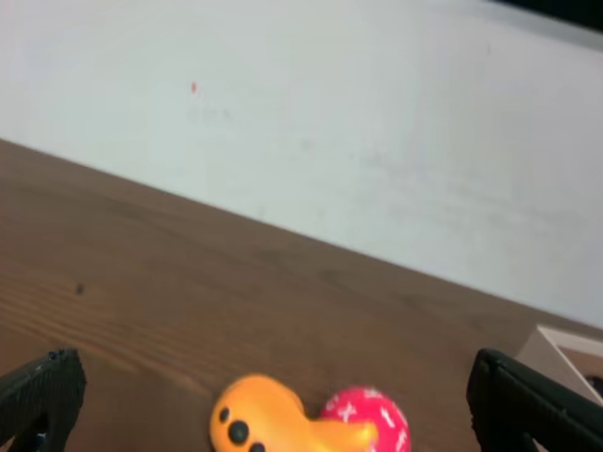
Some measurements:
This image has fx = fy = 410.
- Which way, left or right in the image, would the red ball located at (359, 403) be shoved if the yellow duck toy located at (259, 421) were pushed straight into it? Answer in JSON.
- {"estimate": "right"}
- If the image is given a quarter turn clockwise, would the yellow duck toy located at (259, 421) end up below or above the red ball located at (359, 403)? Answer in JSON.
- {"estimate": "above"}
